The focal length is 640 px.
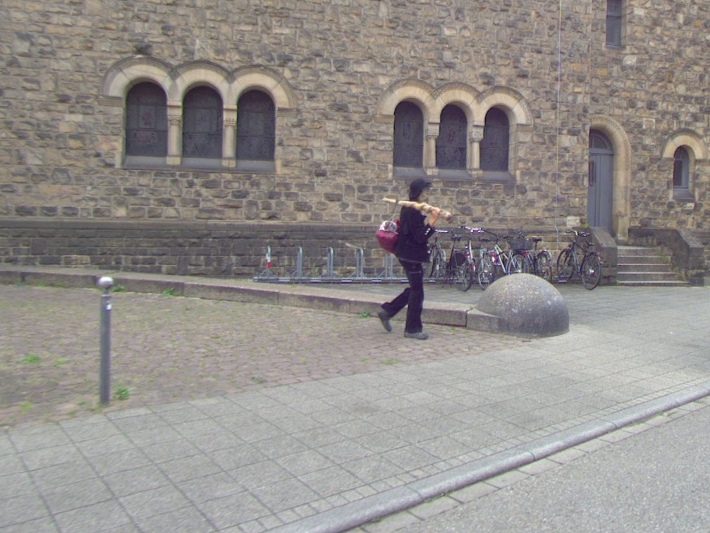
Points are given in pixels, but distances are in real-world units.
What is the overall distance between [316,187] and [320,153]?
26.5 inches

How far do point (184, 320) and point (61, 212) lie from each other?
5.71 meters

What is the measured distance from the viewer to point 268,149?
43.6ft

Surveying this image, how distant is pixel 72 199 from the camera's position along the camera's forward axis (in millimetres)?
12314

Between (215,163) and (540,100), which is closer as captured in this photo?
(215,163)

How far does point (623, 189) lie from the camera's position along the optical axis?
15.7m

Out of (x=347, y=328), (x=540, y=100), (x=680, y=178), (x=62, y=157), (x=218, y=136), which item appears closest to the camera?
(x=347, y=328)

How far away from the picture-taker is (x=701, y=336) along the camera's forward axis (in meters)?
8.01

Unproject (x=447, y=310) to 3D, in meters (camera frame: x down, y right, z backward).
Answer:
(0.56, 1.26, -8.56)

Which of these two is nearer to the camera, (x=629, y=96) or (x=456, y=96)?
(x=456, y=96)

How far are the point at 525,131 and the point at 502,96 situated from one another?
0.92 metres

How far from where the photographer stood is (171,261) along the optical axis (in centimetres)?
1260

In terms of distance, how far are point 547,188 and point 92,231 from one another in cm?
943

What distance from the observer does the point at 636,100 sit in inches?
613

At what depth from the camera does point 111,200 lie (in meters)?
12.4

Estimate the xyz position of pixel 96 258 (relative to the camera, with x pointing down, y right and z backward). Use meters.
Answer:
(-0.16, -4.75, -12.35)

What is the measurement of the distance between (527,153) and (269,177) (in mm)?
5737

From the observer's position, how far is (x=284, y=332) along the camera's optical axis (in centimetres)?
769

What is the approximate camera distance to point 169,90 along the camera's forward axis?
40.9ft

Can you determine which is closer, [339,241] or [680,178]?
[339,241]

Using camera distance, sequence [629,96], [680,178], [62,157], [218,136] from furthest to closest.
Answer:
[680,178] > [629,96] > [218,136] > [62,157]

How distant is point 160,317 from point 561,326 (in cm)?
505

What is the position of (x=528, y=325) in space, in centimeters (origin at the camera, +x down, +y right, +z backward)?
(73, 224, -812)
